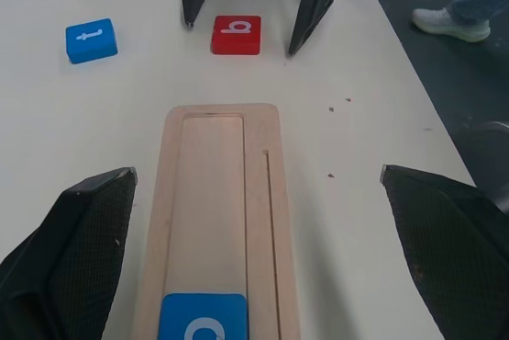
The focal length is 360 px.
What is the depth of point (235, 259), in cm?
12.8
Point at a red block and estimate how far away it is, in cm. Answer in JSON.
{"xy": [236, 33], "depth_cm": 23.1}
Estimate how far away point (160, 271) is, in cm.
12.3
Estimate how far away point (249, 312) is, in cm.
11.5
